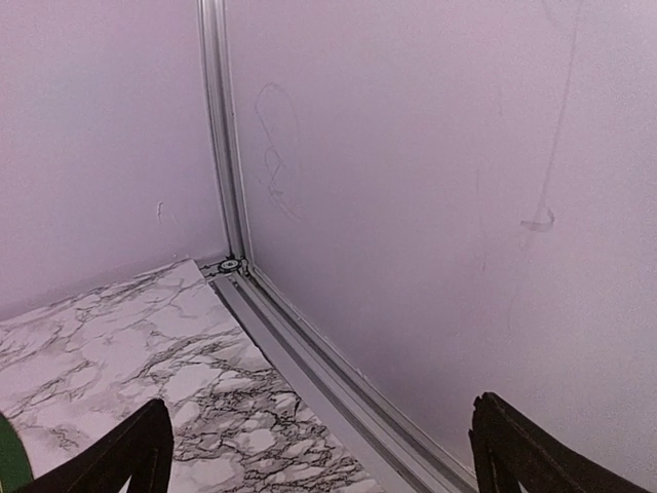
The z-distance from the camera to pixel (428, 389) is 0.259 metres.
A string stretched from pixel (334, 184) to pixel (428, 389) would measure 0.189 metres.
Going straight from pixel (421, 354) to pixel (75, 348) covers 0.373 metres.
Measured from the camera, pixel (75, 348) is 0.332 metres away.
